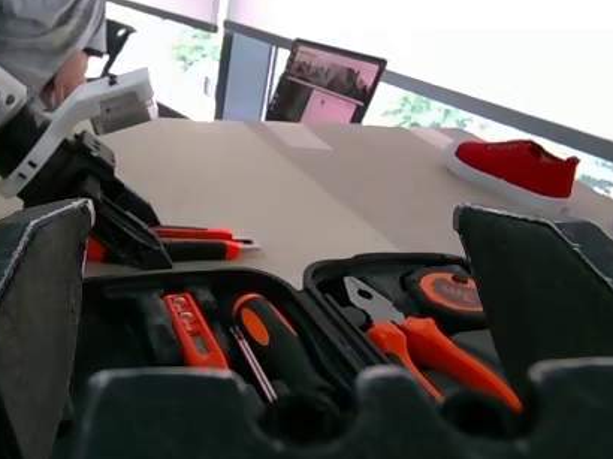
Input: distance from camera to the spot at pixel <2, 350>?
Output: 0.060 meters, roughly.
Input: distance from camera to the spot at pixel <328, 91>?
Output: 1.151 meters, roughly.
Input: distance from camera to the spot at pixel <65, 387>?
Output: 0.079 meters, roughly.
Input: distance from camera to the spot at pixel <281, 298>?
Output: 0.344 meters, roughly.
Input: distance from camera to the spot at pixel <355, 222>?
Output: 0.538 meters, roughly.
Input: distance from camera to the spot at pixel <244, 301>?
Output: 0.328 meters, roughly.
